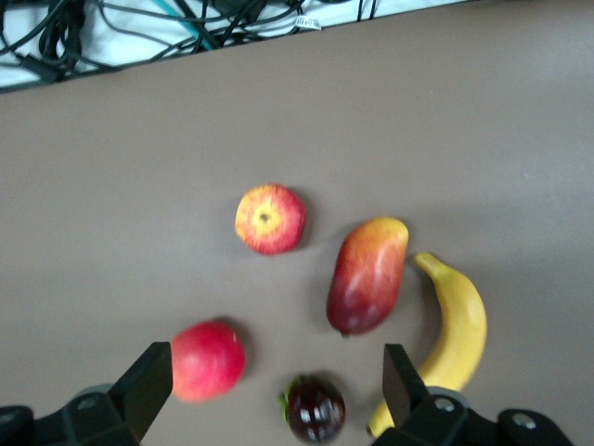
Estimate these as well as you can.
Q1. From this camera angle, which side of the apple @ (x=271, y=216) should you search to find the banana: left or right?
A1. right

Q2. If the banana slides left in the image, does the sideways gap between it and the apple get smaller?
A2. yes

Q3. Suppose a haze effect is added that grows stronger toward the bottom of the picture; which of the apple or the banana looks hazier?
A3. the banana

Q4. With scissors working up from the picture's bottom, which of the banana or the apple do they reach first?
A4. the banana

